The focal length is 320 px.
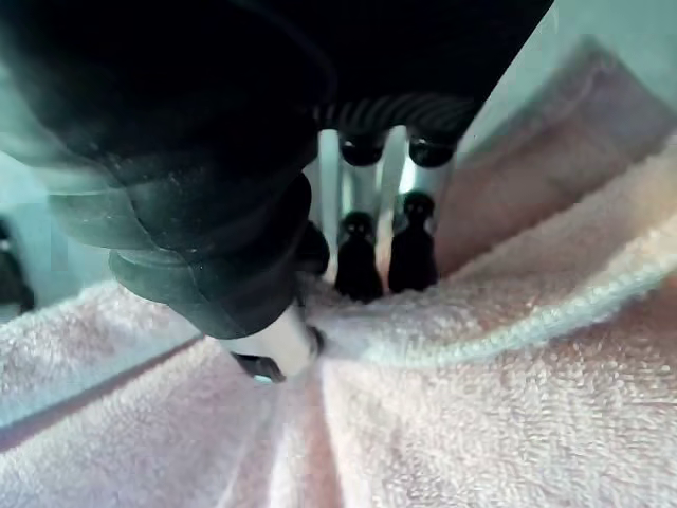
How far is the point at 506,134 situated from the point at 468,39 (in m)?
0.150

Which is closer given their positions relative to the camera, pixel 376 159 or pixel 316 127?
pixel 316 127

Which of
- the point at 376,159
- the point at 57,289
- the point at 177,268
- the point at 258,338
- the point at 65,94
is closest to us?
the point at 65,94

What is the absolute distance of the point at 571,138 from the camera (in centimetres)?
18.9

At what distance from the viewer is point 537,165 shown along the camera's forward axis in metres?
0.186

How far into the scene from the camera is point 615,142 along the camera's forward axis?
0.607 ft

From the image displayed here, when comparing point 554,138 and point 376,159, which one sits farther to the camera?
point 554,138

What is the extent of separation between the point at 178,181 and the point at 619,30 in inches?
9.29

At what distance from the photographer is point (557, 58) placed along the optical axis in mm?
167

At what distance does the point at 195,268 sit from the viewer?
66 mm

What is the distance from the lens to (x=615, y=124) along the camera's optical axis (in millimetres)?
185

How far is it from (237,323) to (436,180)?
9.1 cm

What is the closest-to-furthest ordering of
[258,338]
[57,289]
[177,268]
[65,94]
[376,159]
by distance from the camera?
1. [65,94]
2. [177,268]
3. [258,338]
4. [376,159]
5. [57,289]

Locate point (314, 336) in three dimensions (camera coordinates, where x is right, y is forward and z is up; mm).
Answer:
(-6, 117, -25)

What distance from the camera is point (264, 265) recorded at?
7.0cm

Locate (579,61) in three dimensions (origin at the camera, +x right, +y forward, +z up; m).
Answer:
(0.133, 0.167, 0.110)

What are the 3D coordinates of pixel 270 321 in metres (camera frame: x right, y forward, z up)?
(-0.016, 0.086, -0.014)

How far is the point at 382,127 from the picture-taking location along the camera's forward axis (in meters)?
0.090

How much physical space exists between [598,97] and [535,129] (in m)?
0.035

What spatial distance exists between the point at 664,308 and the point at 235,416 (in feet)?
0.484

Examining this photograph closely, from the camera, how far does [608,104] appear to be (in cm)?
18.1

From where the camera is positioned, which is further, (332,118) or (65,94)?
(332,118)
